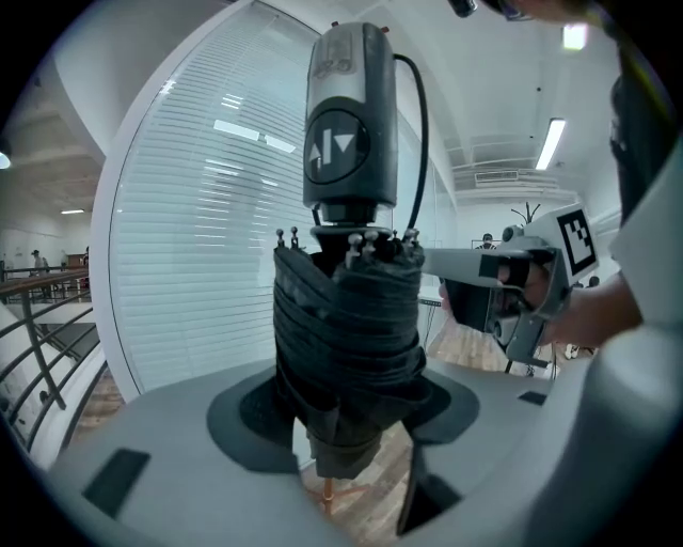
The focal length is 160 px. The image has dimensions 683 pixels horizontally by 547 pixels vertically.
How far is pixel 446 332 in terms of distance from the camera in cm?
216.7

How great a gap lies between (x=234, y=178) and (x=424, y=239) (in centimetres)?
140.6

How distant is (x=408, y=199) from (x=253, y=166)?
1.01 meters

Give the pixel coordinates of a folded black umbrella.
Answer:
(346, 342)

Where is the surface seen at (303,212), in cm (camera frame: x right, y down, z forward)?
(-12.2, -20.1, 49.2)

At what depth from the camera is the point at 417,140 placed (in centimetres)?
119.2

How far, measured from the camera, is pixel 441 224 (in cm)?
177.3

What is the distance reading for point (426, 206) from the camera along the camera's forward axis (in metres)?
1.33

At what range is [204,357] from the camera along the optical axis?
29.6 cm

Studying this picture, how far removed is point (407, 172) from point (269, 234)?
3.643 ft

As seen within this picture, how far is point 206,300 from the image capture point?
305mm

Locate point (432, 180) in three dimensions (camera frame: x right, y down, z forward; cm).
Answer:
(101.8, -105.3, 150.3)

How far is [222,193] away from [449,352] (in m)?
2.41

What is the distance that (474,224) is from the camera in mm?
2621

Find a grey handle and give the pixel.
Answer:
(346, 118)

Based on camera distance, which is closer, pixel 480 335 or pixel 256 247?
pixel 256 247

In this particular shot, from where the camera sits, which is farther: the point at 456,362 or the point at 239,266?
the point at 456,362

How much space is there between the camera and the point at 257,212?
38.4 centimetres
